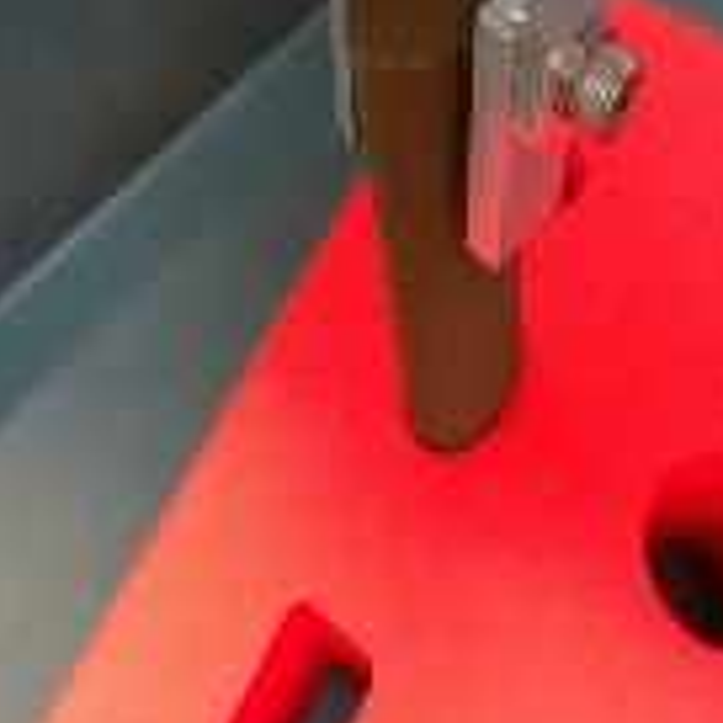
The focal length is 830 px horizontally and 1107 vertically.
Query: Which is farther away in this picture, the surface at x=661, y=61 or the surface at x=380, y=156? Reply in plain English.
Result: the surface at x=661, y=61
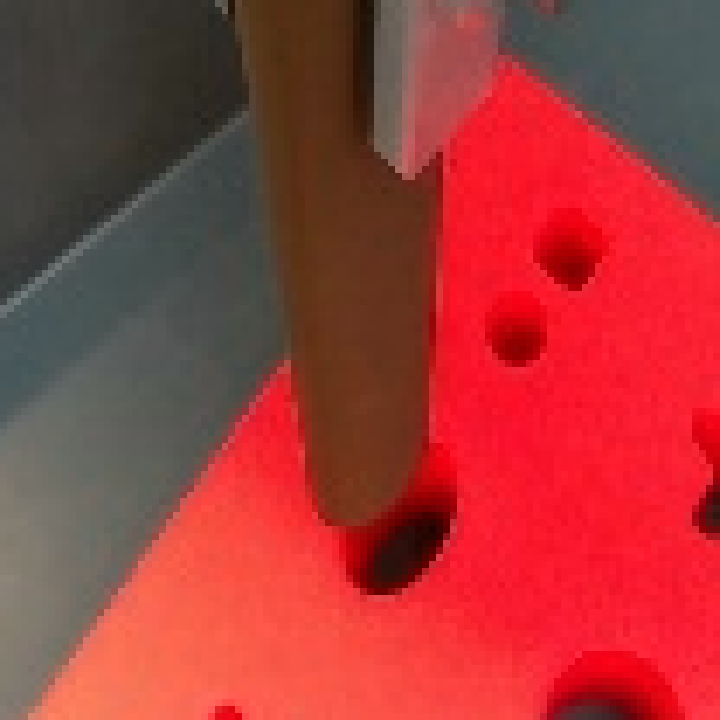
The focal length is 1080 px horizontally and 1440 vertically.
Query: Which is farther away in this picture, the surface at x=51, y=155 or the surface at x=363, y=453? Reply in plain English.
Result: the surface at x=51, y=155
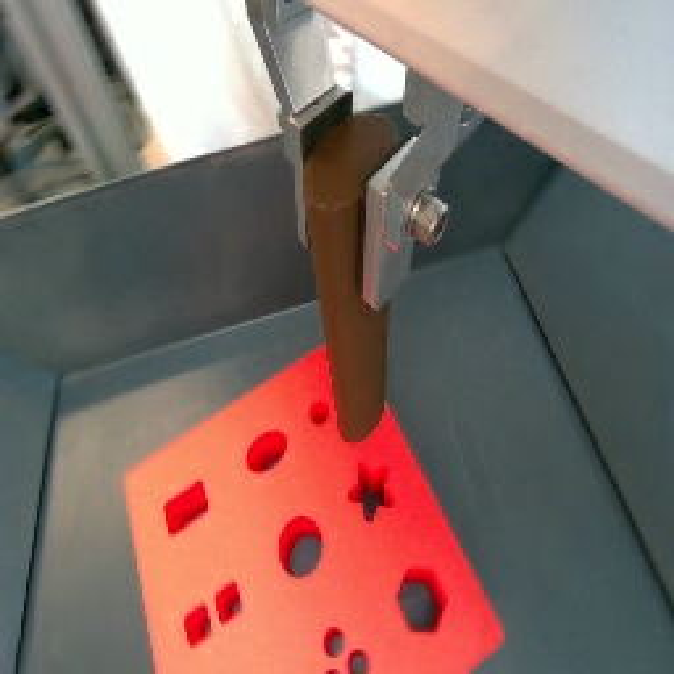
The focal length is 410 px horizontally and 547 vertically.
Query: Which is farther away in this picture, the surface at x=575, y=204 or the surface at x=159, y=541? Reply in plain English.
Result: the surface at x=575, y=204
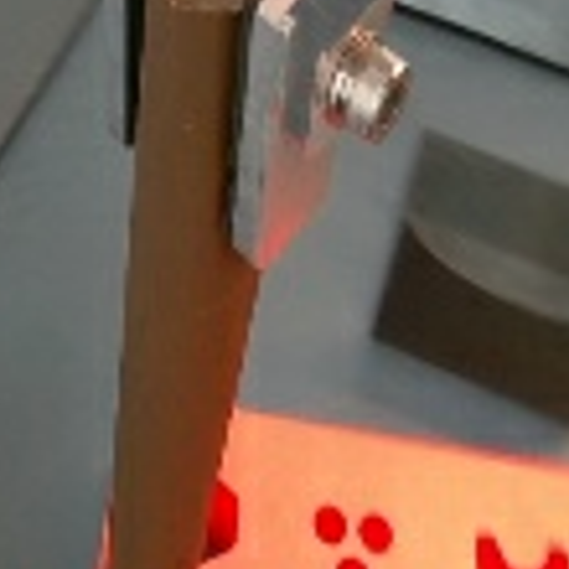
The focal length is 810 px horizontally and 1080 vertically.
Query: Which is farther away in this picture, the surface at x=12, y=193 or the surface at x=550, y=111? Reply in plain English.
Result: the surface at x=550, y=111
